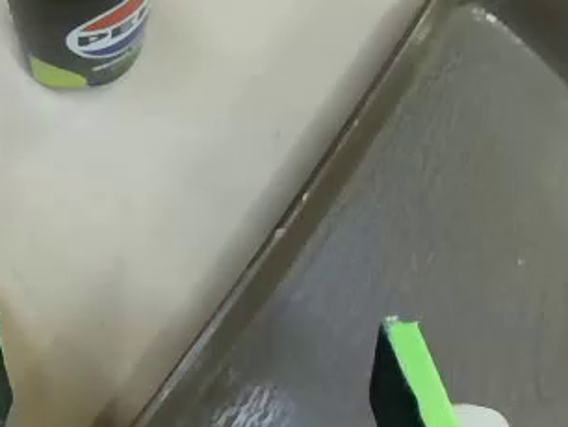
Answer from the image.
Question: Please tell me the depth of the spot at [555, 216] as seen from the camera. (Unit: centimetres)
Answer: Approximately 29.5 centimetres.

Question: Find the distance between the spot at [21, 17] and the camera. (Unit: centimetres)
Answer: Roughly 17.3 centimetres.

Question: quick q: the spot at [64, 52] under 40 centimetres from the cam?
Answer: yes

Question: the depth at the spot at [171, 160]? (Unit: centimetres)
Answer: That's 25.3 centimetres.

